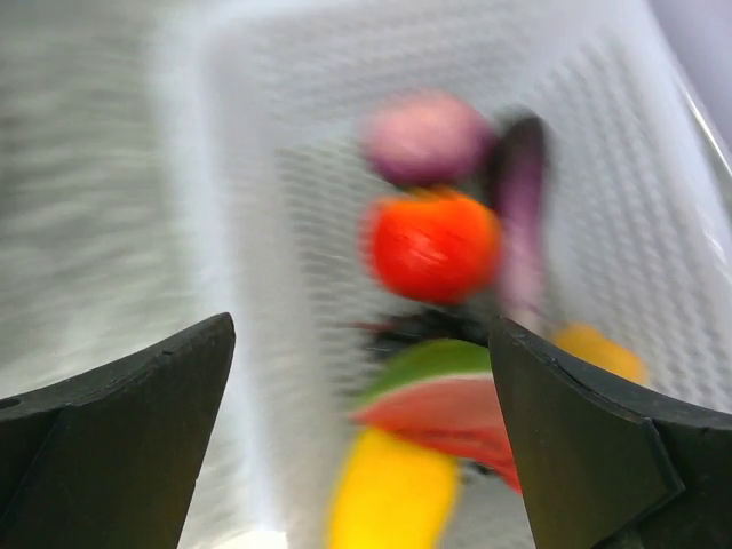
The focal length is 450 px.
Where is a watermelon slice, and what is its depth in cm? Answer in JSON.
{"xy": [440, 405], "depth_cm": 22.8}
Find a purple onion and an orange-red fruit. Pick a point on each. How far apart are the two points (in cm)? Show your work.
Purple onion: pixel (426, 137), depth: about 26.9 cm
Orange-red fruit: pixel (434, 243), depth: about 25.5 cm
Offset across the image: about 6.4 cm
Depth offset = 26.9 - 25.5 = 1.4 cm
Distance = sqrt(offset across the image^2 + depth offset^2) = sqrt(6.4^2 + 1.4^2) = 6.6 cm
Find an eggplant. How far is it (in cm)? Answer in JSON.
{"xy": [520, 189], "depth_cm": 28.4}
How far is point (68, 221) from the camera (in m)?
0.309
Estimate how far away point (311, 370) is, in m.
0.311
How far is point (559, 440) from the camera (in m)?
0.093
